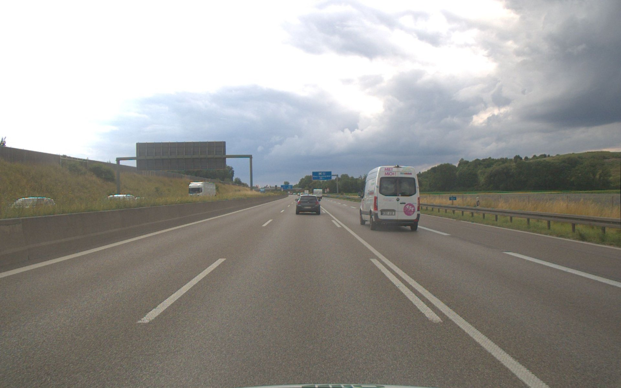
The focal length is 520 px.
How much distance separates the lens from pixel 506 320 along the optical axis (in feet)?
20.7

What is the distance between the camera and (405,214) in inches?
813

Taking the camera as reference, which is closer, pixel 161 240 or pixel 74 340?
pixel 74 340

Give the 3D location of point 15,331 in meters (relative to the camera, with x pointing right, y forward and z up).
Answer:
(-3.34, 5.81, -1.49)

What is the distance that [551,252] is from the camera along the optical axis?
13831 millimetres

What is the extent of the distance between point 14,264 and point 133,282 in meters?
3.87

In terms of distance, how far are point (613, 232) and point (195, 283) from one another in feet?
56.2

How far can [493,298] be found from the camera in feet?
25.3

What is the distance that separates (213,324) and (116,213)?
12.6m

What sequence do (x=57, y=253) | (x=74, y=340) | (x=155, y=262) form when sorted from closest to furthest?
(x=74, y=340) < (x=155, y=262) < (x=57, y=253)

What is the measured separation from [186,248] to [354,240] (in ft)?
18.4

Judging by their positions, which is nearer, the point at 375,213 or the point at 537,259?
the point at 537,259

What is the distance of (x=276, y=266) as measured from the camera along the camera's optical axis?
11.0m

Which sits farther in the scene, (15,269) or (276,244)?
(276,244)

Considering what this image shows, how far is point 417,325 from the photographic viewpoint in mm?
6070

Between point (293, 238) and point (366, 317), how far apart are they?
36.6 feet

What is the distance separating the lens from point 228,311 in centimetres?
673

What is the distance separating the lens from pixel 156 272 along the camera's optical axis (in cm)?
1012

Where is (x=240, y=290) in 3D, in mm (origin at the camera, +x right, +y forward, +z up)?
(-1178, 8239, -1498)

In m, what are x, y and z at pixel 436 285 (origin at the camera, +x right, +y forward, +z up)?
(2.03, 8.75, -1.51)

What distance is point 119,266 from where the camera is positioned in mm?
10846

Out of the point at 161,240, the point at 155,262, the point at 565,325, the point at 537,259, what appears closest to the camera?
the point at 565,325

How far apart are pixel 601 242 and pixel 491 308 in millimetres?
11587
